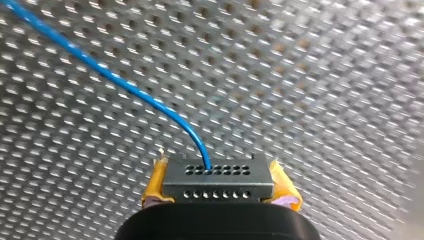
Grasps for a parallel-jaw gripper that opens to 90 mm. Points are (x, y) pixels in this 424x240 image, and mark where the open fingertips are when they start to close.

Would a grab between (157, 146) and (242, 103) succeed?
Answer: Yes

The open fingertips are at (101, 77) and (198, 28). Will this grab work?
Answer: No

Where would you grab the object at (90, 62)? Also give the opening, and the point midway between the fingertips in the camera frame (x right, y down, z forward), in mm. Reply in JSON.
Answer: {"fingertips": [[137, 103], [142, 64]], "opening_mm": 33, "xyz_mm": [-56, -33, 230]}

